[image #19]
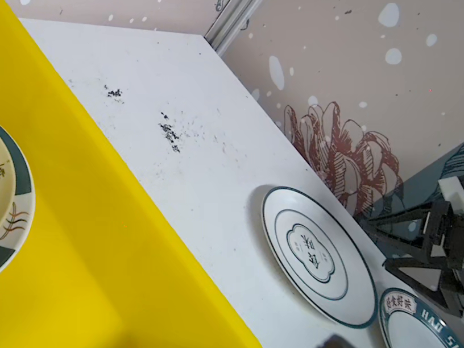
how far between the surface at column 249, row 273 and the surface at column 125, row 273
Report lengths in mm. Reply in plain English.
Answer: It comes to 196 millimeters.
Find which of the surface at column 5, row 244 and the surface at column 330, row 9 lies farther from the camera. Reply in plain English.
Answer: That's the surface at column 330, row 9.
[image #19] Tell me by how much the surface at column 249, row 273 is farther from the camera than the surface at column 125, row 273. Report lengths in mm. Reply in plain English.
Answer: Approximately 167 millimeters.
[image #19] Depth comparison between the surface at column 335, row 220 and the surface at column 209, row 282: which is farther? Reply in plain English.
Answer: It would be the surface at column 335, row 220.
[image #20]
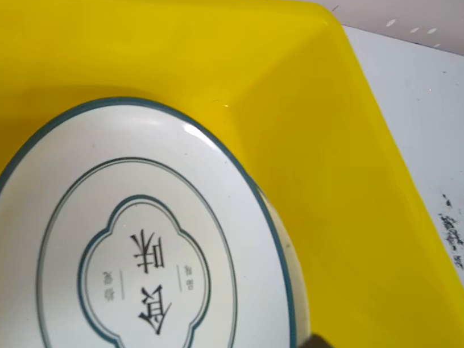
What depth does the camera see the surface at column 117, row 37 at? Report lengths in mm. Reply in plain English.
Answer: The depth is 171 millimeters.
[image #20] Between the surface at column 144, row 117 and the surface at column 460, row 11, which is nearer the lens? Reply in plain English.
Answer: The nearer one is the surface at column 144, row 117.
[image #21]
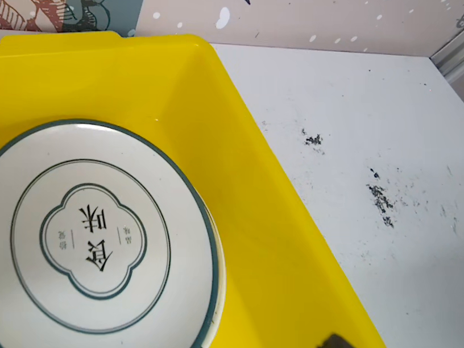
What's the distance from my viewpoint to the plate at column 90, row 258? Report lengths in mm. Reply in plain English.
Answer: I'd say 249 millimeters.
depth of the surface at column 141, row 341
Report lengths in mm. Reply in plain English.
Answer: The camera is 246 millimeters from the surface at column 141, row 341.
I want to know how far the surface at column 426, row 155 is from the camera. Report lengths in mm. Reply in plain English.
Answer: 571 millimeters from the camera.
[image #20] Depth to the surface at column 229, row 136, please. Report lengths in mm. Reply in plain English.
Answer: Close to 288 millimeters.
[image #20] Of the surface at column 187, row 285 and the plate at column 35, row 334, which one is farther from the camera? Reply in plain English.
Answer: Looks like the surface at column 187, row 285.
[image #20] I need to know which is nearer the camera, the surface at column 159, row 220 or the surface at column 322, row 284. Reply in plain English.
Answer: The surface at column 159, row 220, it seems.
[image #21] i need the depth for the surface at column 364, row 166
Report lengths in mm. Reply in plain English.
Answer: Roughly 499 millimeters from the viewpoint.
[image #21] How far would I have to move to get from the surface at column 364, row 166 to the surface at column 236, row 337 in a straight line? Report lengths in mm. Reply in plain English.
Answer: The distance is about 267 millimeters.
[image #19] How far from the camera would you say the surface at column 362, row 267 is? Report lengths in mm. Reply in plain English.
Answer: Somewhere near 622 millimeters.
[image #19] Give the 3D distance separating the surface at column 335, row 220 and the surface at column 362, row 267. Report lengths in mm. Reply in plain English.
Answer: Somewhere around 71 millimeters.
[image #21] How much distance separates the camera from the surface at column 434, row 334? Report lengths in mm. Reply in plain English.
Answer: Depth: 422 millimeters.
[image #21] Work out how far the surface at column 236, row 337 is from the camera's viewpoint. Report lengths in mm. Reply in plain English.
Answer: 312 millimeters from the camera.
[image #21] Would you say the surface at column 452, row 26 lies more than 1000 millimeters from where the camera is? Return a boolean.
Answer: false
